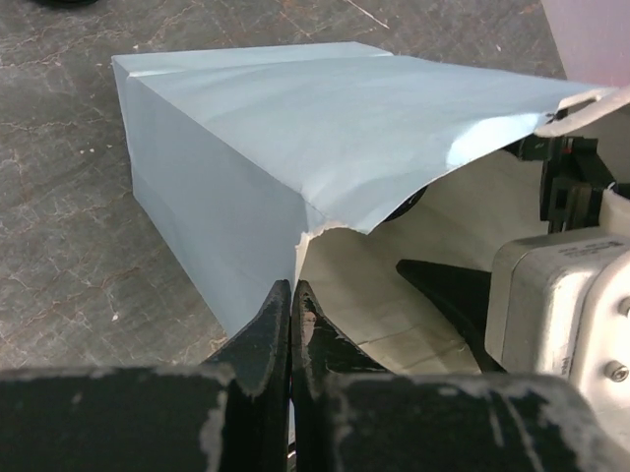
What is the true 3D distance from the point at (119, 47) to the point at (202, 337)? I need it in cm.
25.3
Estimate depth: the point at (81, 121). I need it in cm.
32.7
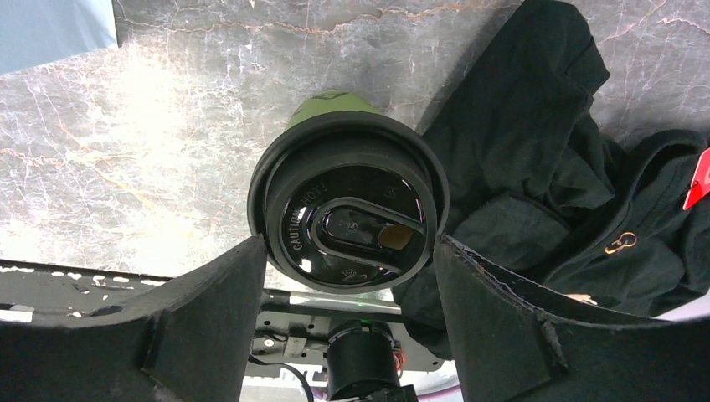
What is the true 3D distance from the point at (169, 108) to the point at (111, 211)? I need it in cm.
9.5
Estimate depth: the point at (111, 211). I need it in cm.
26.6
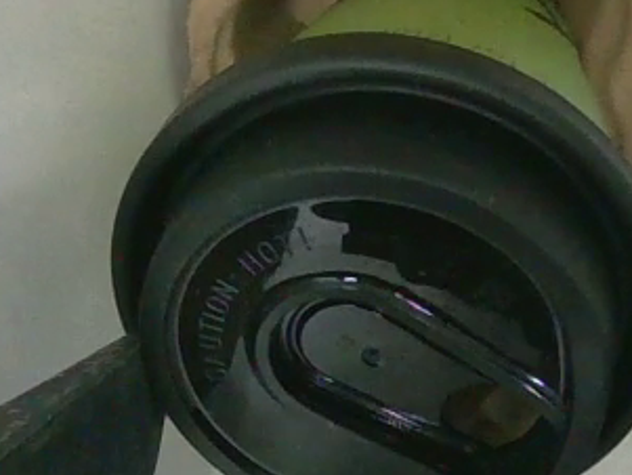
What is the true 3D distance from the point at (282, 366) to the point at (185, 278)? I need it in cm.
2.0
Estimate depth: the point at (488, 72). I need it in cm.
12.2
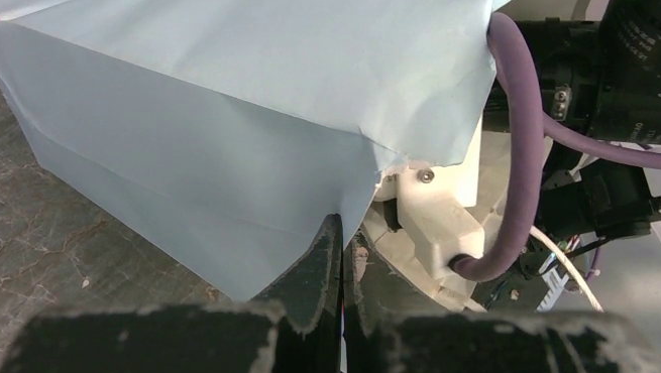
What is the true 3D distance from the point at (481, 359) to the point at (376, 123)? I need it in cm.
10.5
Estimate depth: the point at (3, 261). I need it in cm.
27.3
